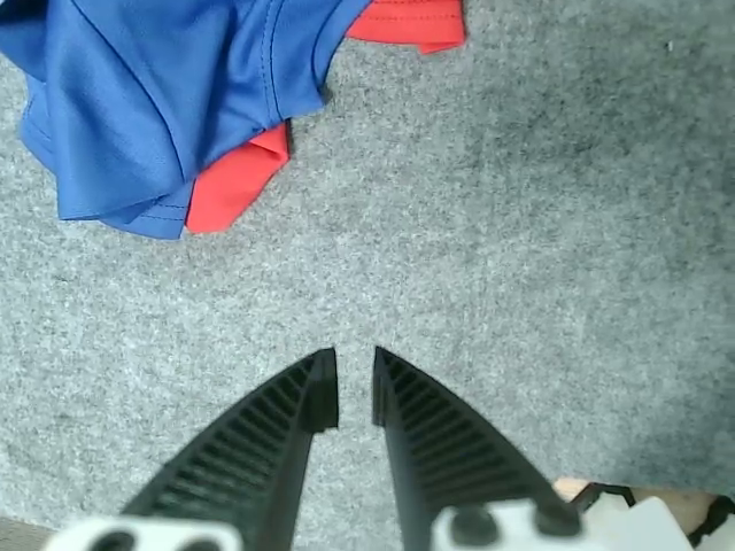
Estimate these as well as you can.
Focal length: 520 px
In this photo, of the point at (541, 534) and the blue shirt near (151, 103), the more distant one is the blue shirt near (151, 103).
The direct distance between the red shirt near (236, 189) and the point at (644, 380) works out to 204 millimeters.
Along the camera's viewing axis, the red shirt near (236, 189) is 240 millimeters out.
